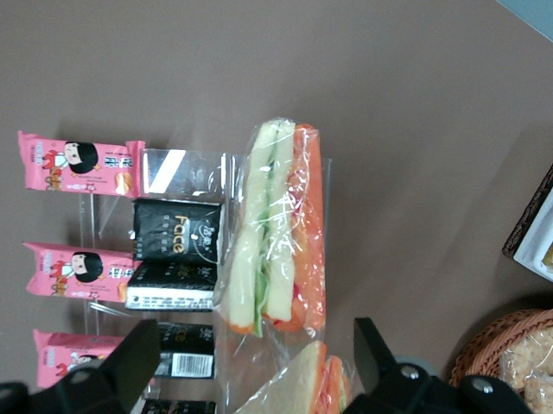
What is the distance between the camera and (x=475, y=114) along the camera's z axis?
1.353 feet

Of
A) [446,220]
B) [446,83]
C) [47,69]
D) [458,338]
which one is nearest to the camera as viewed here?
[47,69]

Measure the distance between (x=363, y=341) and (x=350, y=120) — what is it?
1.061ft

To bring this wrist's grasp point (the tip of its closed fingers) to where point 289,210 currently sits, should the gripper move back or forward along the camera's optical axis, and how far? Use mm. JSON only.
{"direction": "forward", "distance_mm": 57}

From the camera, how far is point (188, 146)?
38.5cm

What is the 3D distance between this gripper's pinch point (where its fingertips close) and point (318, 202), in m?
0.10

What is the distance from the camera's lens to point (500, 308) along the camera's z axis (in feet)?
1.50

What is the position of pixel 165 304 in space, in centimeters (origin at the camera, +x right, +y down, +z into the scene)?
(-9.1, 7.7, 26.3)

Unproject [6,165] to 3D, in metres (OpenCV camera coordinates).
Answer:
(-0.308, -0.048, 0.371)

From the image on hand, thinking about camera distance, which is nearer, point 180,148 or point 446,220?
point 180,148

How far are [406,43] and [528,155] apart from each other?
0.22 meters

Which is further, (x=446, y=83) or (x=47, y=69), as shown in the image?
(x=446, y=83)

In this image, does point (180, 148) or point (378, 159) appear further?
point (378, 159)

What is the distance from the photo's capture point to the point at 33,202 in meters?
0.38

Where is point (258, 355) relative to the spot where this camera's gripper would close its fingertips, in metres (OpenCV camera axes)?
(-0.008, 0.067, 0.113)

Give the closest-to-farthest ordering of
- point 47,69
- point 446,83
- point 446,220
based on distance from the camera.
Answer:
point 47,69 → point 446,83 → point 446,220

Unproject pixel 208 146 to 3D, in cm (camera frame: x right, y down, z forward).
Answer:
(-8.3, -7.1, 38.7)

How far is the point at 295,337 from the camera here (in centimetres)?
27.1

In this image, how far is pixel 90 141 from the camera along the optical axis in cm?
37.5

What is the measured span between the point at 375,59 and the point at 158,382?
0.45 metres

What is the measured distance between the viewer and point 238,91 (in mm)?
382

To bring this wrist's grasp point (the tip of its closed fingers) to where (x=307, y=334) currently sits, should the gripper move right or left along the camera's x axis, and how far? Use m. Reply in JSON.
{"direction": "right", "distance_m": 0.032}

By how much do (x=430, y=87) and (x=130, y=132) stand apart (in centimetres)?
36.0

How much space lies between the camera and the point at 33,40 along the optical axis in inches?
13.93

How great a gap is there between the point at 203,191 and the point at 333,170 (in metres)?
0.16

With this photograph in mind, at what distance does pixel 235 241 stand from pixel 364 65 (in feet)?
0.95

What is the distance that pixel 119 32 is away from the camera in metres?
0.36
